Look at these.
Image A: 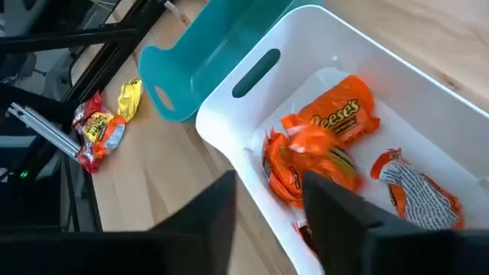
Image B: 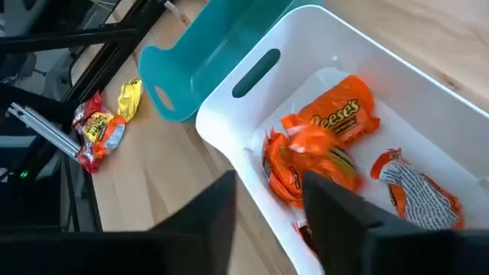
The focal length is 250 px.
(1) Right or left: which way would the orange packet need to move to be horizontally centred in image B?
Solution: Left
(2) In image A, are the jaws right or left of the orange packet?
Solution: Left
